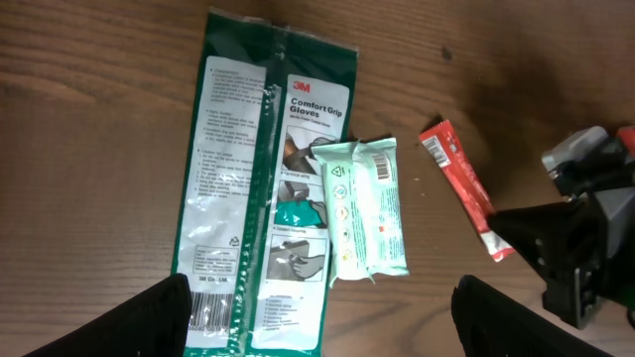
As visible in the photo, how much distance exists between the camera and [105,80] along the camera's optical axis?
253 millimetres

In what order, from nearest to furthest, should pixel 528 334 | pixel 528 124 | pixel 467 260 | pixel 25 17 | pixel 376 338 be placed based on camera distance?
pixel 528 334 → pixel 25 17 → pixel 376 338 → pixel 467 260 → pixel 528 124

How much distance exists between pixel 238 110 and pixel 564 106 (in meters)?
0.38

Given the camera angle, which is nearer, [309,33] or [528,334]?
[528,334]

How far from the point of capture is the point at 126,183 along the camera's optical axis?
25.7 cm

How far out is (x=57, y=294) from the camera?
24.5cm

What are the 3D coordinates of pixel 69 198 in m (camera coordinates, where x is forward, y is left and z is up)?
(0.247, 0.194, -0.015)

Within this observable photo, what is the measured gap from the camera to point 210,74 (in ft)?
0.88

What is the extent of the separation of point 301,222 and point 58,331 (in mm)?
205

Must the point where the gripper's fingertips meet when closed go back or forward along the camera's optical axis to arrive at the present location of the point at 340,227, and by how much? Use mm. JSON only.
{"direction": "forward", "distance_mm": 187}

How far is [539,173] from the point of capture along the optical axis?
37.7 cm

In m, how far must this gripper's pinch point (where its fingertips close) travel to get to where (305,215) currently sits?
0.19

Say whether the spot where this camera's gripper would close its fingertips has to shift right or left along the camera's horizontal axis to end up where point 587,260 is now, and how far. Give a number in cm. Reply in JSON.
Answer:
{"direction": "right", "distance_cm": 18.6}

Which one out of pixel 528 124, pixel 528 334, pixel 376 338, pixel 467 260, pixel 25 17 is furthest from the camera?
pixel 528 124

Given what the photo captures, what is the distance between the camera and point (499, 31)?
361 mm

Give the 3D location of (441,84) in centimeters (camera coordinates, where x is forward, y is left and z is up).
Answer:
(33.9, -12.8, 9.9)

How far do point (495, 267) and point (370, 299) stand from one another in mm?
155

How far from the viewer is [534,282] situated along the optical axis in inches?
14.80

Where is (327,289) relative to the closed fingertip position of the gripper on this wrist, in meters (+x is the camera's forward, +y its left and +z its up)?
(0.197, -0.008, -0.066)

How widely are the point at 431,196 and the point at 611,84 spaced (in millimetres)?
303

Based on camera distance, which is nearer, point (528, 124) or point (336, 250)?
point (336, 250)

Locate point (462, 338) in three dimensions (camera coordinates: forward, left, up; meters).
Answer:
(0.089, -0.040, -0.045)

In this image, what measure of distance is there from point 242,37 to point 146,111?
10.2 cm

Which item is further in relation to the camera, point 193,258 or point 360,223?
point 360,223

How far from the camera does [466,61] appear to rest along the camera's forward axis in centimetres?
34.8

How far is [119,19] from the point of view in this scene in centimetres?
25.6

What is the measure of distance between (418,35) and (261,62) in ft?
0.55
